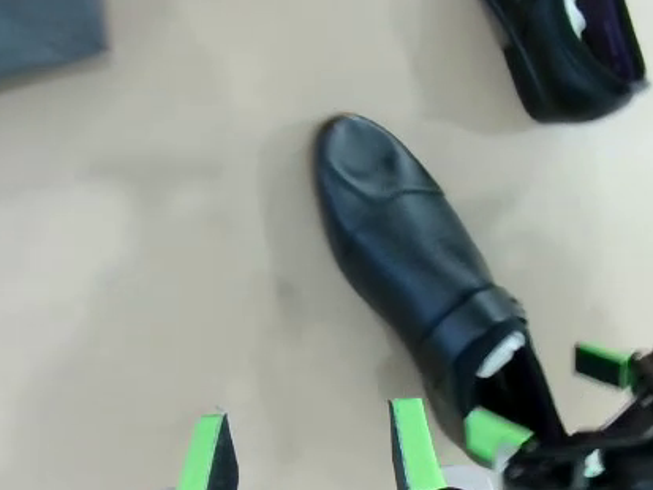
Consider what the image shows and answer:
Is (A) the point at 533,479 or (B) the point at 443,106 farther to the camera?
(B) the point at 443,106

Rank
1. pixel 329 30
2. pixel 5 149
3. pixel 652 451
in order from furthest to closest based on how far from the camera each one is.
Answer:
pixel 329 30 > pixel 5 149 > pixel 652 451

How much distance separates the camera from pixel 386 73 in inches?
15.65

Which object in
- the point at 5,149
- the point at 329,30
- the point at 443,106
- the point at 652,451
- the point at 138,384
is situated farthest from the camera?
the point at 443,106

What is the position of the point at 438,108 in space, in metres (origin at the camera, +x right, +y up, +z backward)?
(0.083, 0.101, -0.412)

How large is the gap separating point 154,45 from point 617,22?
329mm

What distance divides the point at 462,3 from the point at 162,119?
24.6cm

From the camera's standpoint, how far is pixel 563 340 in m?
0.46

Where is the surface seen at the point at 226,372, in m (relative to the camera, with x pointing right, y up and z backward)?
(-0.066, -0.084, -0.369)

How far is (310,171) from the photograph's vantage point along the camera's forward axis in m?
0.38

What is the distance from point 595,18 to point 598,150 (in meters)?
0.13

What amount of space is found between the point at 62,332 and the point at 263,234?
145 mm

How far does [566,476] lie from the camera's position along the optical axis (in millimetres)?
232

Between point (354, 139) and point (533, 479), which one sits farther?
point (354, 139)

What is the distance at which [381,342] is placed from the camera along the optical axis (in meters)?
0.40

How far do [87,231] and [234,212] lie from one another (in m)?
0.10

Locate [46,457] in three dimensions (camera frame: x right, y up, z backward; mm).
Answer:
(-185, -139, -331)

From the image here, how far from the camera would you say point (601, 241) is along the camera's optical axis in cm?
46.8

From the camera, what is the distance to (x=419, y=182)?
36.4 centimetres

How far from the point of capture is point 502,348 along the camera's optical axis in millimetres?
329

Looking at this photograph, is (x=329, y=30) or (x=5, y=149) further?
(x=329, y=30)

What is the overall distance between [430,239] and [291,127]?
118mm

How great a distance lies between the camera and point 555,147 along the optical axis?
0.45 metres
